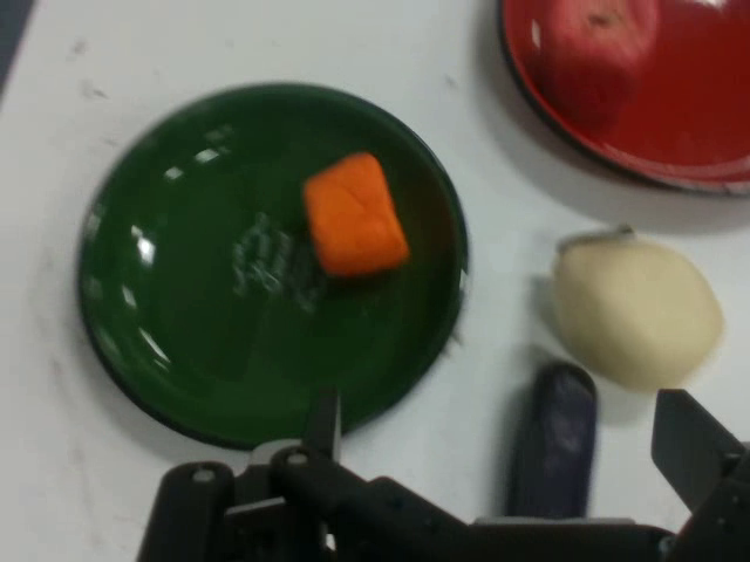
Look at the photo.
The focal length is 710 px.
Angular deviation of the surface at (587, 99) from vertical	7 degrees
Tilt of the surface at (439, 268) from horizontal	49 degrees
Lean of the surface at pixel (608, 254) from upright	53 degrees
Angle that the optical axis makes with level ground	70 degrees
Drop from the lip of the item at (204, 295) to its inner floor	1.1 in
